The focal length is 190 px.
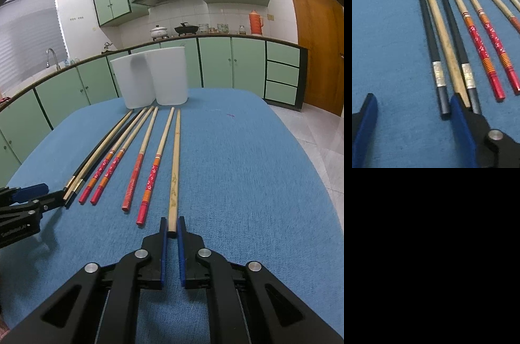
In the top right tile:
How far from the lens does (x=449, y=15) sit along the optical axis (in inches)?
6.58

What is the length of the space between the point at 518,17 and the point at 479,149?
0.507 feet

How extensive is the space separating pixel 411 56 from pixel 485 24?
75 millimetres

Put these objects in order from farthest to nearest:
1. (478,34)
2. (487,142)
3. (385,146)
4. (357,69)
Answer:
(478,34) > (357,69) > (385,146) > (487,142)

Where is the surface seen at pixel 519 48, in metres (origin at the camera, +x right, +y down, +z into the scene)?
(0.074, -0.029, 0.158)

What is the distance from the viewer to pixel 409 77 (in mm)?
136

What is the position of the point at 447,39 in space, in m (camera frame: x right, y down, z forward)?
(0.009, -0.035, 0.150)

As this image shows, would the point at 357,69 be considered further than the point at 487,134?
Yes

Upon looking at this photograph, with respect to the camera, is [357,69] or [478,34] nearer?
[357,69]

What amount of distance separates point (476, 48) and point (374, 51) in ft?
0.267

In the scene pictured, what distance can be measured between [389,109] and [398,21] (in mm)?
82

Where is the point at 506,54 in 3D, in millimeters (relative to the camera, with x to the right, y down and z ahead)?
(60, -23, 153)

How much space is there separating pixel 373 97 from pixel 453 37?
0.083m

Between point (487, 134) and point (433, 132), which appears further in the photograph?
point (433, 132)

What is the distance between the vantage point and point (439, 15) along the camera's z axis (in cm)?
16.3

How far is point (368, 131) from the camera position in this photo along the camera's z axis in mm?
96

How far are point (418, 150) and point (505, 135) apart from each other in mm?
53

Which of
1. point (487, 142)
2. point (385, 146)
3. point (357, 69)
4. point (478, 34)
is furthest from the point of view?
point (478, 34)

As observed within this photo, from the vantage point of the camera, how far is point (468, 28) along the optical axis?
163 mm

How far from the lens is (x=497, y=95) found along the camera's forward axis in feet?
0.432

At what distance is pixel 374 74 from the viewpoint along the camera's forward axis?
0.134 metres

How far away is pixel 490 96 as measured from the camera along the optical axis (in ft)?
0.440

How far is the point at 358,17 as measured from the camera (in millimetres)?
161
